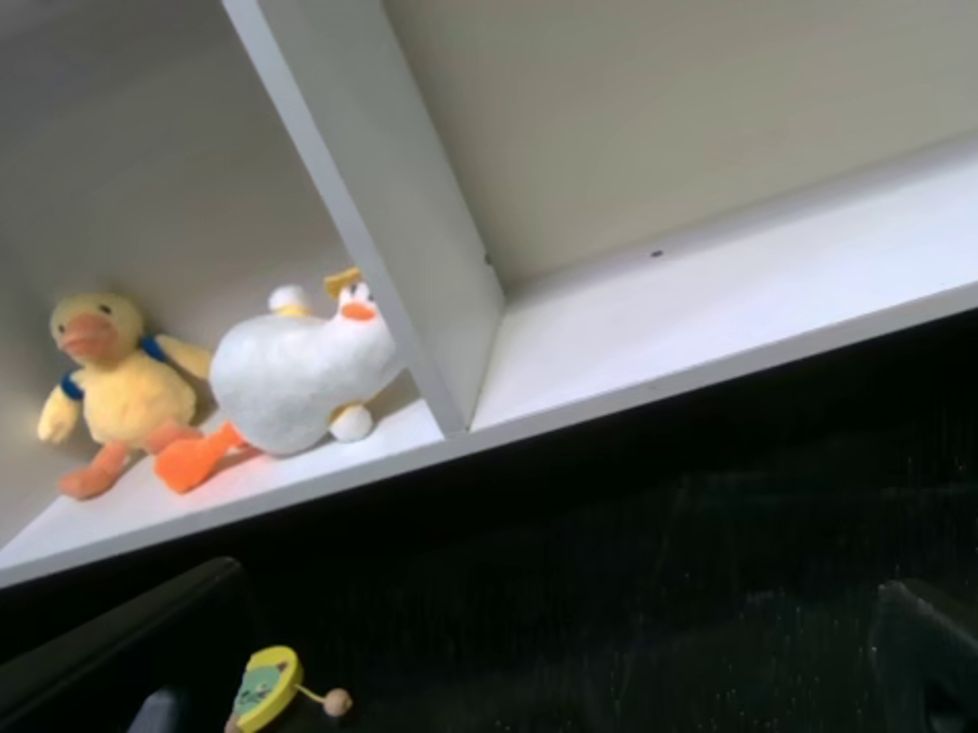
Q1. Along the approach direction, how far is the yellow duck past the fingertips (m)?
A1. Looks like 0.289 m.

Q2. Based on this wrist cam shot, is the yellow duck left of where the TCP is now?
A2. yes

